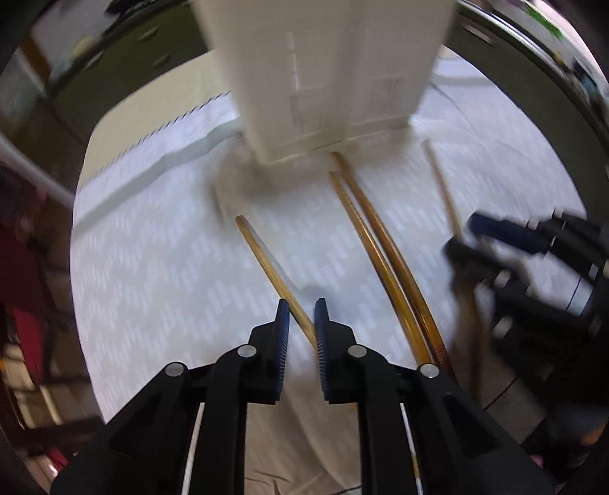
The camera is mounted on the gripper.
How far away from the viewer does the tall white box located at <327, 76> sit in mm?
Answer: 87 mm
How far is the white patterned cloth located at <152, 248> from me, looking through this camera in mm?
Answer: 139 mm
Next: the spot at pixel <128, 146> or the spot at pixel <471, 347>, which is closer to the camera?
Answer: the spot at pixel <471, 347>
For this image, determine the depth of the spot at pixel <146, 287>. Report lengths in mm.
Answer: 131 mm
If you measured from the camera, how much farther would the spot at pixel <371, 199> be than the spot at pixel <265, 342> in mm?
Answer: 51 mm
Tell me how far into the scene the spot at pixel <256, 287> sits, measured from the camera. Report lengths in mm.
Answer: 127 mm
